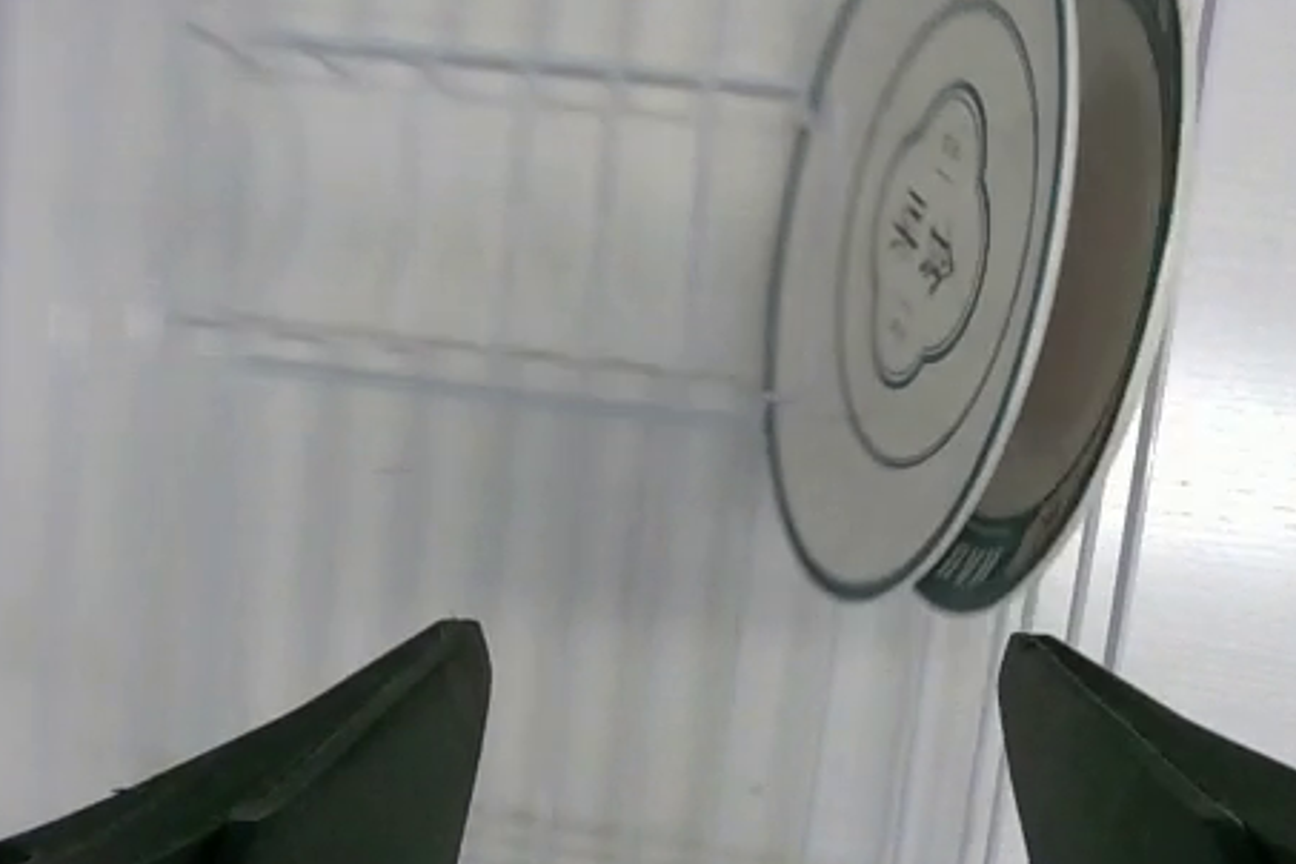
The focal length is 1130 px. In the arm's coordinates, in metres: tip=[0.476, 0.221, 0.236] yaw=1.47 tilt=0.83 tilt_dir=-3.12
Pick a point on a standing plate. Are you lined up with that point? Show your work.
Standing plate: at (902, 364)
Where the gripper would land, going straight down: (813, 552)
Offset right in the image ~ 0.022 m
Offset up in the image ~ 0.046 m
Image right, in the arm's axes = (cos(yaw), sin(yaw)) = (cos(1.47), sin(1.47)) = (0.101, 0.995)
Image up, in the arm's axes = (-sin(yaw), cos(yaw)) = (-0.995, 0.101)
Move = offset right * image right + offset up * image up = 0.022 * (0.101, 0.995) + 0.046 * (-0.995, 0.101) = (-0.044, 0.027) m
Goal = tip + move = (0.476, 0.221) + (-0.044, 0.027) = (0.432, 0.248) m
Length of the move = sqrt((-0.044)**2 + 0.027**2) = 0.052 m
Lined up (within 0.02 m)? 0.052 >= 0.02, so no
